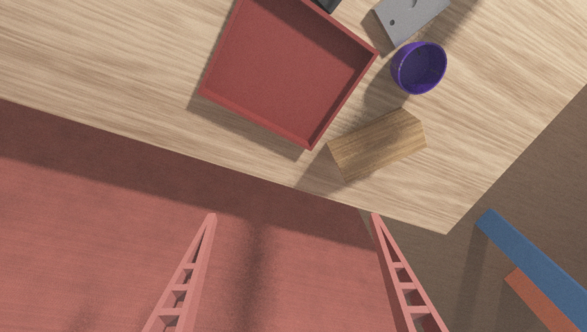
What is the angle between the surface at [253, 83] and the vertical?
approximately 90 deg
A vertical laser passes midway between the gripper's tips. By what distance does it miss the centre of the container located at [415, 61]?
approximately 20.0 cm
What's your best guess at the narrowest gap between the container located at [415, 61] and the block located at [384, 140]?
approximately 2.8 cm
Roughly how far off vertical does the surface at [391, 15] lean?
approximately 90 deg
